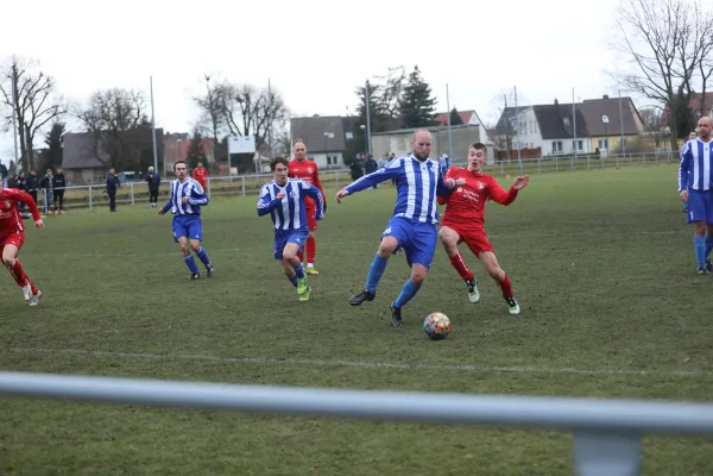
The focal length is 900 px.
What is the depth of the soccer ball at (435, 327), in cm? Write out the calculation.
Edge pixels: (423, 325), (451, 325)
Real size ≈ 26.0 cm
Size in the image = 451 - 423 = 28 px
Depth = focal length * real size / size in the image = 900 * 26.0 / 28 = 835.7 cm
